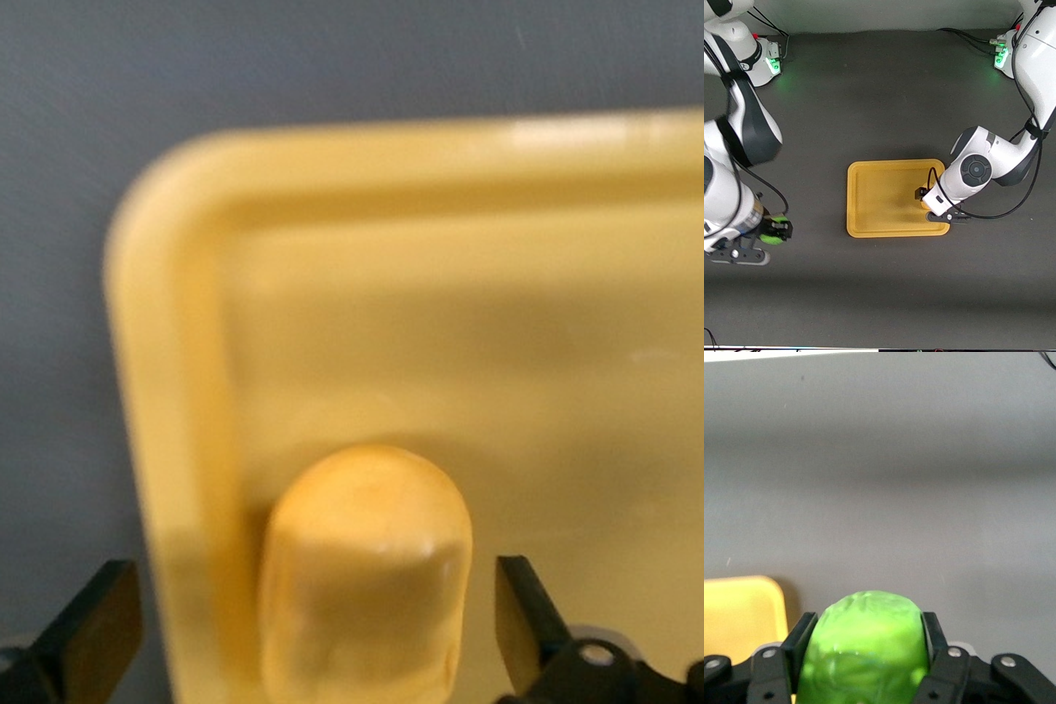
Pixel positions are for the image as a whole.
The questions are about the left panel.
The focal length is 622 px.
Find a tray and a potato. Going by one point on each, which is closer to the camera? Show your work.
Tray: pixel (562, 343), depth ≈ 20.7 cm
Potato: pixel (365, 599), depth ≈ 17.1 cm
Depths: 17.1 < 20.7
Answer: potato
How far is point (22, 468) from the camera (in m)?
0.193
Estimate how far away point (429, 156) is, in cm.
16.5
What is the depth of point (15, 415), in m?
0.189
